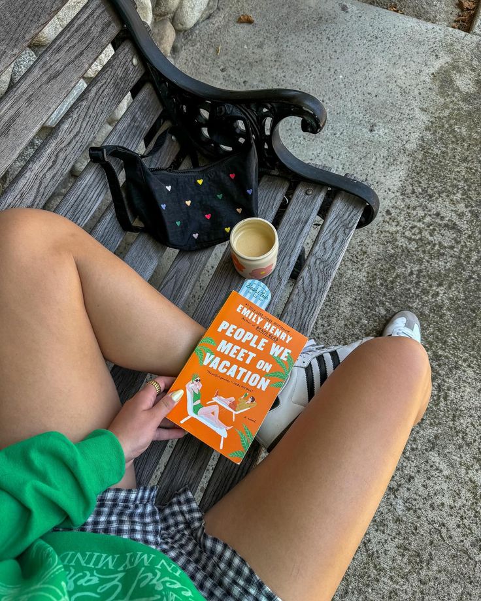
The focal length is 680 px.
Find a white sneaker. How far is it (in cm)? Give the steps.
Position in the image: (301, 389)
Opposite edges: (259, 442), (369, 336)
Size in pixels = sqrt((369 - 259)**2 + (442 - 336)**2) = 153 px
True size ~ 22.9 cm
Depth = focal length * true size / size in pixels = 680 * 22.9 / 153 = 101.8 cm
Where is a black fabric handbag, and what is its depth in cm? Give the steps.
Position in the image: (183, 195)
Opposite edges: (111, 190), (256, 200)
Size in pixels = sqrt((256 - 111)**2 + (200 - 190)**2) = 145 px
True size ~ 23.9 cm
Depth = focal length * true size / size in pixels = 680 * 23.9 / 145 = 112.1 cm
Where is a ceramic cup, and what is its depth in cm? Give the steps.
Position in the image: (254, 247)
Opposite edges: (253, 217), (255, 279)
Size in pixels = sqrt((255 - 253)**2 + (279 - 217)**2) = 62 px
True size ~ 9.8 cm
Depth = focal length * true size / size in pixels = 680 * 9.8 / 62 = 107.5 cm
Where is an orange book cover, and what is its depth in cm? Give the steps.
Position in the image: (235, 375)
Opposite edges: (205, 442), (264, 310)
Size in pixels = sqrt((264 - 205)**2 + (442 - 310)**2) = 145 px
True size ~ 20.7 cm
Depth = focal length * true size / size in pixels = 680 * 20.7 / 145 = 97.1 cm
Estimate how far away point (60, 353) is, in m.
0.871
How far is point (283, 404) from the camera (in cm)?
100.0
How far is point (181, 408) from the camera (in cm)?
95.2
